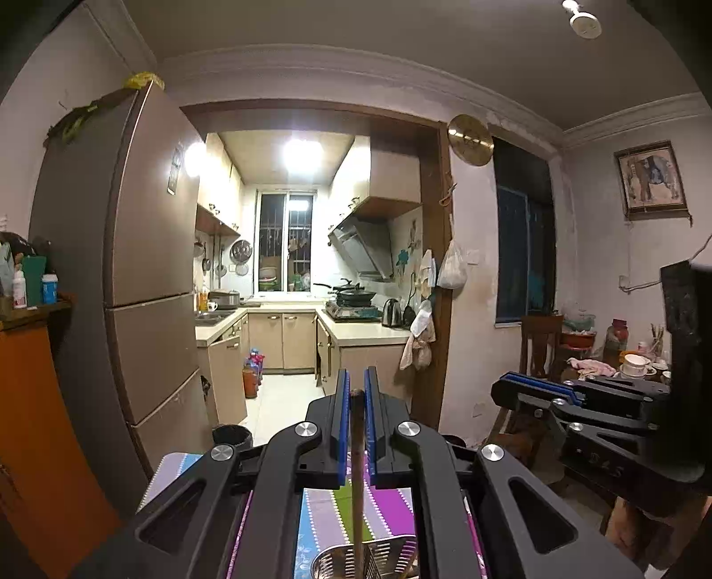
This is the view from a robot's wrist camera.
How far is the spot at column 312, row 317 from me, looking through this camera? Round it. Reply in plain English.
The spot at column 312, row 317 sits about 10 feet away.
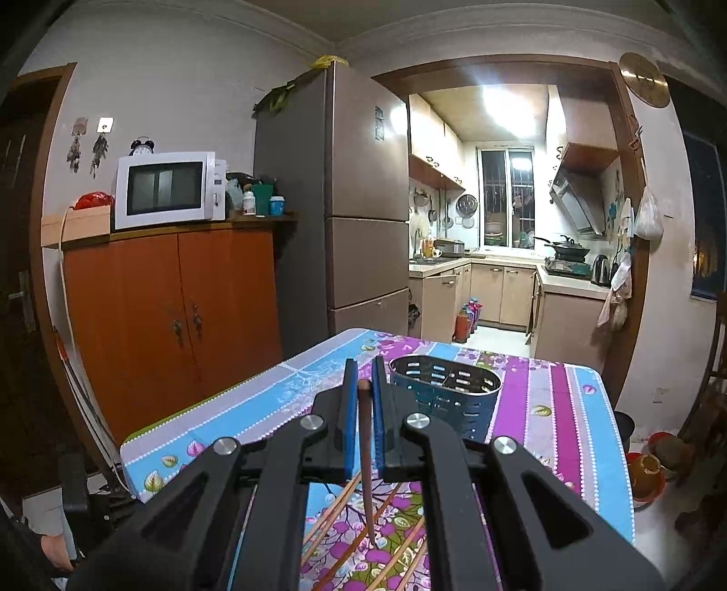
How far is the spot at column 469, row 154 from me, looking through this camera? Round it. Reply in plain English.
The spot at column 469, row 154 sits about 10 feet away.
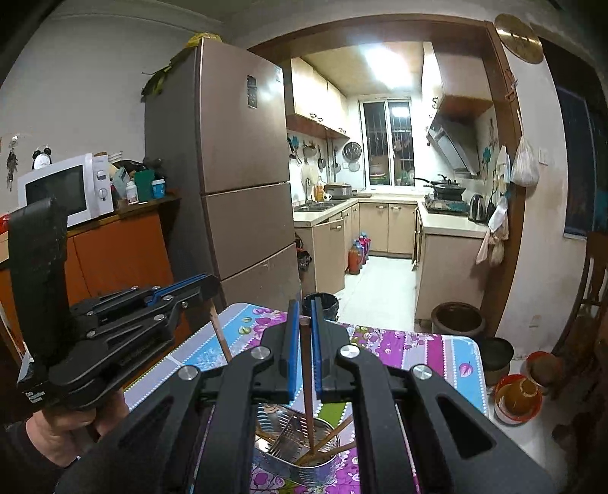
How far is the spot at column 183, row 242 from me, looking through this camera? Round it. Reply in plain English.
The spot at column 183, row 242 sits about 3 feet away.
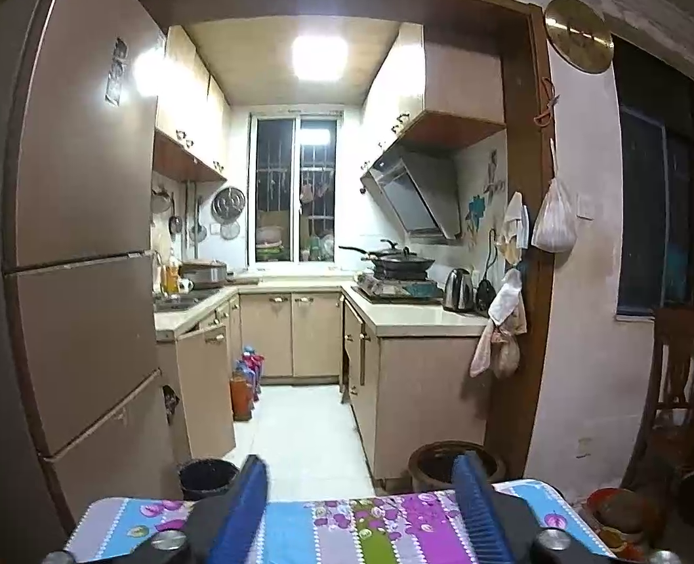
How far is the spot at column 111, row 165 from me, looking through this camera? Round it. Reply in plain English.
The spot at column 111, row 165 sits about 3 feet away.
